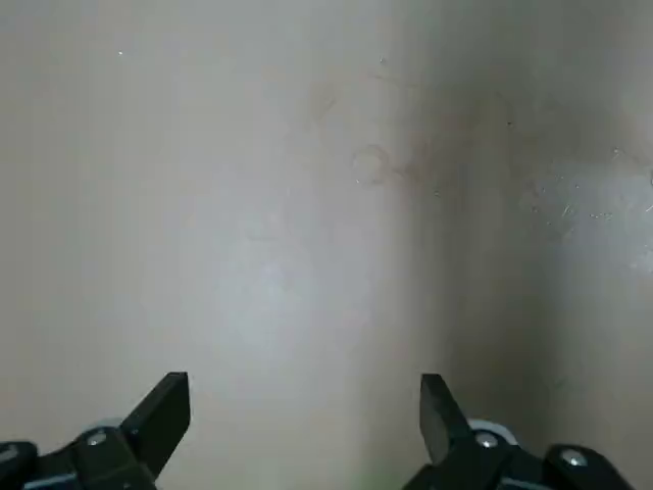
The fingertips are 431 millimeters off the tabletop.
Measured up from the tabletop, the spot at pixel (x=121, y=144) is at 0 millimeters.
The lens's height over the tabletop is 575 millimeters.
